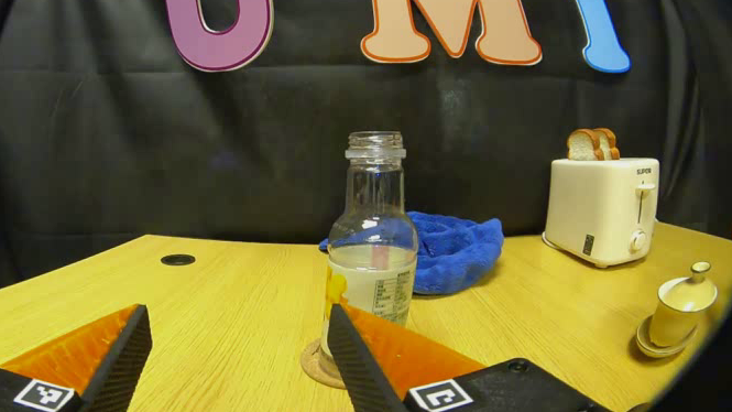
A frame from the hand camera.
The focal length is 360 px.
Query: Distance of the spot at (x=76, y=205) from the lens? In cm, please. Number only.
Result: 48.8
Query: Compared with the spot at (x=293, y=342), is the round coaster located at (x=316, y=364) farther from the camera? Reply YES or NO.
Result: NO
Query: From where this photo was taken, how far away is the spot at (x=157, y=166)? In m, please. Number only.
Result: 0.511
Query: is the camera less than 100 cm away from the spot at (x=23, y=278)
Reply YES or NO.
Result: YES
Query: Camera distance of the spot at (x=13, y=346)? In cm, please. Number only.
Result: 16.3
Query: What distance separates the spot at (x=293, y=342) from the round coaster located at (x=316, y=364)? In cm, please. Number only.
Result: 4.6
